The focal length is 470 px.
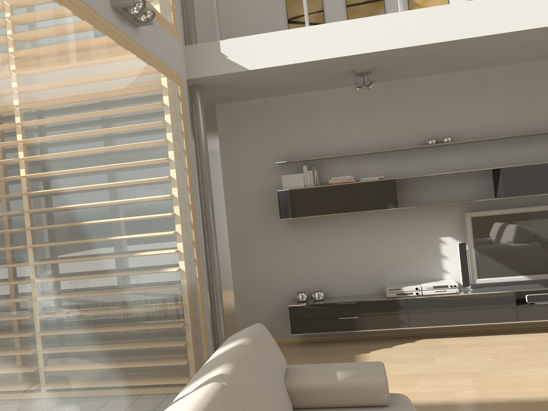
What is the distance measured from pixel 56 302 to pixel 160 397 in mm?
1278

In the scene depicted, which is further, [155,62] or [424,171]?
[424,171]

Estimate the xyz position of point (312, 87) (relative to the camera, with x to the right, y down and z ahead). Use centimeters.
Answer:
(41, -124, 498)

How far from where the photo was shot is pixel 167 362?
3.24 m

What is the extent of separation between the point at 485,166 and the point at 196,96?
3.00 metres

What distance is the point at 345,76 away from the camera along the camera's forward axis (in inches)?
184

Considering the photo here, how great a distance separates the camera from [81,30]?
2553 millimetres

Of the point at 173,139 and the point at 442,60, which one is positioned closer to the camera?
the point at 173,139

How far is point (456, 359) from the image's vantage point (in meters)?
4.16

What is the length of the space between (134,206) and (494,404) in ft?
9.00

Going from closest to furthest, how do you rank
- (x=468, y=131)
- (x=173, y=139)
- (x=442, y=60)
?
1. (x=173, y=139)
2. (x=442, y=60)
3. (x=468, y=131)

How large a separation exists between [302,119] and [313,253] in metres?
1.47

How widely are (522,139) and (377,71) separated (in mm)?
1660

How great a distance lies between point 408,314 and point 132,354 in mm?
2937

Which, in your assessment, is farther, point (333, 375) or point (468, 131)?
point (468, 131)

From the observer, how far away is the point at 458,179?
4.93m

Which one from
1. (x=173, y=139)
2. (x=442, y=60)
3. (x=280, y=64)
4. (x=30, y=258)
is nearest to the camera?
(x=30, y=258)

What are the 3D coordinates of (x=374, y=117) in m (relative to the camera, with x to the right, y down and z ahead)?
(1.08, -0.94, 5.06)

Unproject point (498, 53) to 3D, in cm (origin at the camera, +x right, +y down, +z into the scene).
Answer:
(208, -141, 440)

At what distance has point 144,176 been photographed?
317 cm

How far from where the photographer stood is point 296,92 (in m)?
5.12

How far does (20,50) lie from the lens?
204 centimetres

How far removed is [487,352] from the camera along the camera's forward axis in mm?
4253
